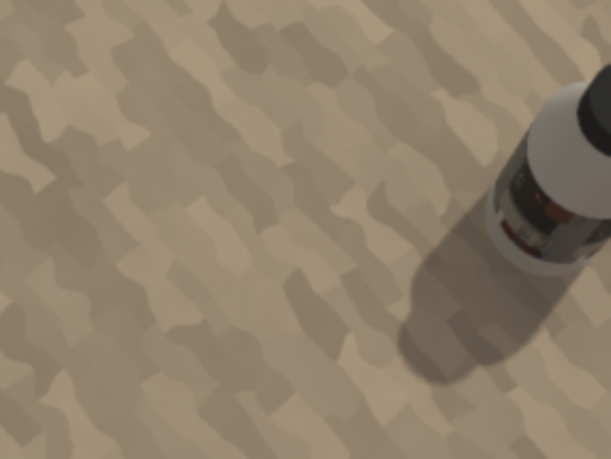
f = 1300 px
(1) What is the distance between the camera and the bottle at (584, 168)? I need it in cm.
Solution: 43.0
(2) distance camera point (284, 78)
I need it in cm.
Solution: 52.1
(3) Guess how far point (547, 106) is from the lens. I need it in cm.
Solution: 44.5
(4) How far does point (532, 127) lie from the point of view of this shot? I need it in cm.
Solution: 45.0
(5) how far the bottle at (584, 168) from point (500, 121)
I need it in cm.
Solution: 10.0
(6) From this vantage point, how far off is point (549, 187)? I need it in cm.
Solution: 44.3
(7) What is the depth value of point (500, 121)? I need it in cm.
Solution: 52.6
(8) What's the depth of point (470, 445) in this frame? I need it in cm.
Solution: 47.7
